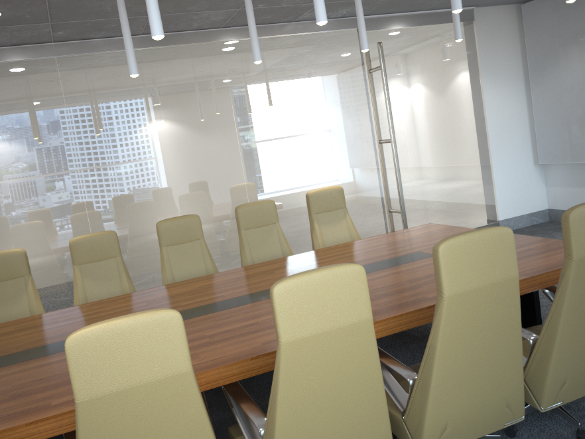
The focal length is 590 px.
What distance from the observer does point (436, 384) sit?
2854 millimetres

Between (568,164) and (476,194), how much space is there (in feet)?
4.87

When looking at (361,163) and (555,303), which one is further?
(361,163)

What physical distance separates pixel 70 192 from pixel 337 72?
3841 mm

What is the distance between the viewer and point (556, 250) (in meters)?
4.17

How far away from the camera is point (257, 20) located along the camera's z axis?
7.36 meters

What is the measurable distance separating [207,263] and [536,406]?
3.37 m

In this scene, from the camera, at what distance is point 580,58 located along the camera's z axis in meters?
8.16

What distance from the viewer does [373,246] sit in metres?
5.34

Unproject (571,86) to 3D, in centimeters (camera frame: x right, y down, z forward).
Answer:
(402, -192, 841)

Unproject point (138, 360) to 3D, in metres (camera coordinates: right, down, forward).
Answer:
(-0.58, 0.53, 2.23)

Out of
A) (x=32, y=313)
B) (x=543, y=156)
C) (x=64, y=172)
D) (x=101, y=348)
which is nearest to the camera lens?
(x=101, y=348)

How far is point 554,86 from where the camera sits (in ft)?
28.5

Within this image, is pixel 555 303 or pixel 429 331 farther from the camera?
pixel 429 331

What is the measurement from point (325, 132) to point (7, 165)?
3991 millimetres

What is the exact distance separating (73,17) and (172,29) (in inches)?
58.2

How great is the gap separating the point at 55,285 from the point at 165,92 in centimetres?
268

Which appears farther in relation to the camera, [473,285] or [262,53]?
[262,53]

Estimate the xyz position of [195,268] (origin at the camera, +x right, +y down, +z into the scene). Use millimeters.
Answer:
(-941, 475, 5720)

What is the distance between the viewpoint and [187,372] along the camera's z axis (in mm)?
2304

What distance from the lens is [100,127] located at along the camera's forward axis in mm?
7074

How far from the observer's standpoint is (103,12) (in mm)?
5829

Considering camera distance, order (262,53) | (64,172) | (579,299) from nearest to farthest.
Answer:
(579,299), (64,172), (262,53)
